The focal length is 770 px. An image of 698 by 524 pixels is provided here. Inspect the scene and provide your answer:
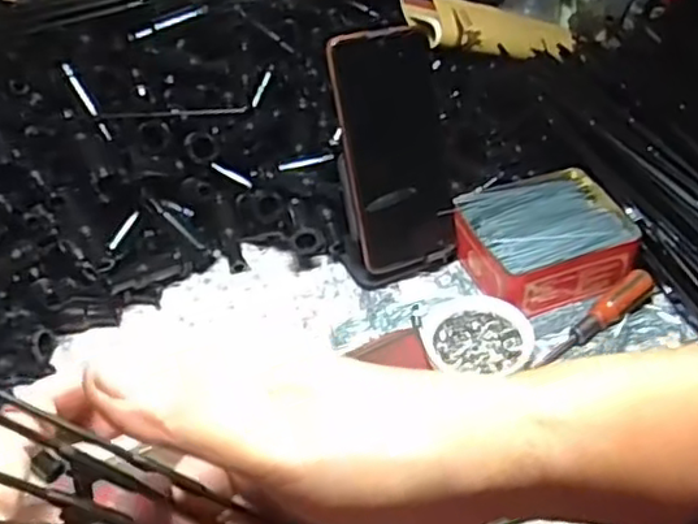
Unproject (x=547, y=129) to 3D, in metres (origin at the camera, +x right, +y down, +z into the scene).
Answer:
(0.171, -0.113, 0.644)

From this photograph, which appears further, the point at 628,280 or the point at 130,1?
the point at 130,1

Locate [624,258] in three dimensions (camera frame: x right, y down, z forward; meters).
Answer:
(0.210, -0.003, 0.563)

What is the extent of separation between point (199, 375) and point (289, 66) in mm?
278

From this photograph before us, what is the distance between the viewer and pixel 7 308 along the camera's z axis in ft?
1.814

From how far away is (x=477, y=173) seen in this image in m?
0.647

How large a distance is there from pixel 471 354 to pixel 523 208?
0.141 meters

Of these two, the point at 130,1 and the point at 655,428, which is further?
the point at 130,1

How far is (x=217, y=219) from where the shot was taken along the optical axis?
0.634m

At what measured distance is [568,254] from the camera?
559 mm

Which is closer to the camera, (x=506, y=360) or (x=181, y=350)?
(x=506, y=360)

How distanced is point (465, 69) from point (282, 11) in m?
0.175

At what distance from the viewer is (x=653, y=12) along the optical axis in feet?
2.445

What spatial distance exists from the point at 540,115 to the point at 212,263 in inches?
11.69

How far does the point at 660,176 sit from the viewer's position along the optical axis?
56.8cm

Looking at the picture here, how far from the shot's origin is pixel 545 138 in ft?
2.125

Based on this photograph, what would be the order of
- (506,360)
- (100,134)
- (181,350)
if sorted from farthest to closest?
(100,134) → (181,350) → (506,360)

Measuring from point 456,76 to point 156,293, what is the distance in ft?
1.114

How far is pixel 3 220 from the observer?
22.58 inches

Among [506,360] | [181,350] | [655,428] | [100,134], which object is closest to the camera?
[655,428]

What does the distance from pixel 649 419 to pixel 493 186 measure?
40.9cm

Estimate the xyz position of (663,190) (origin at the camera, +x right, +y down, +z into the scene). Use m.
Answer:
(0.240, -0.055, 0.561)

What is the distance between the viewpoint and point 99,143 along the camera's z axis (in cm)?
62.5
